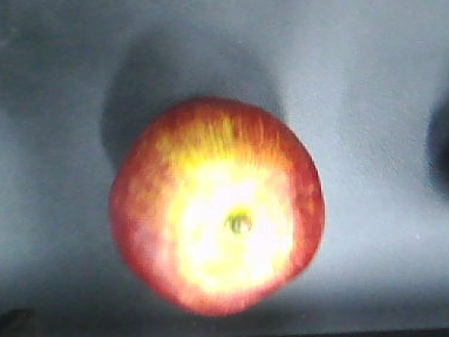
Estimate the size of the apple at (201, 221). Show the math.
Actual size ≈ 6.7 cm
Edge pixels: (143, 280), (291, 132)
Apparent size = √((291 - 143)² + (280 - 132)²) = 209 px
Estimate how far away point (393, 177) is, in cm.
25.7
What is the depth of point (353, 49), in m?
0.239
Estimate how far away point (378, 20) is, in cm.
23.6
